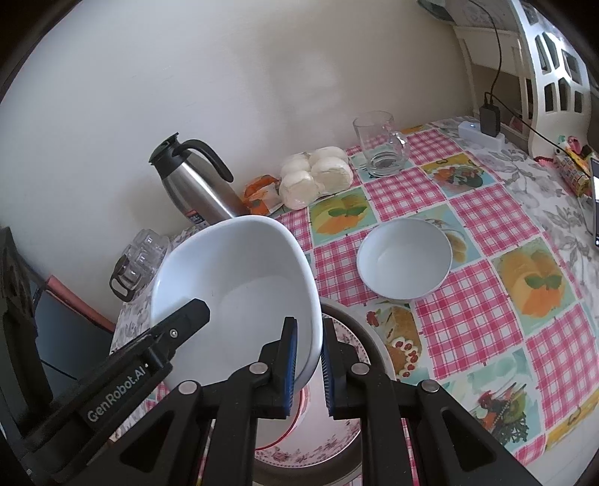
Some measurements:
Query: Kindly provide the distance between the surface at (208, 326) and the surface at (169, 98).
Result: 60.3 centimetres.
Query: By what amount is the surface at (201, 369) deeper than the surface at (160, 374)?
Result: 5.9 centimetres.
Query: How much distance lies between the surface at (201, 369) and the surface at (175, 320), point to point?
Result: 4.4 centimetres.
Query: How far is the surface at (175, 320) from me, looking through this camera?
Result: 11.4 centimetres.
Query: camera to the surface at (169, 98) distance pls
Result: 40.5 centimetres.
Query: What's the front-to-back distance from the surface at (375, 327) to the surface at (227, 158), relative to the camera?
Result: 30.1 centimetres.
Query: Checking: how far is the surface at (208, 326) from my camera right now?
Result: 15.8 centimetres.
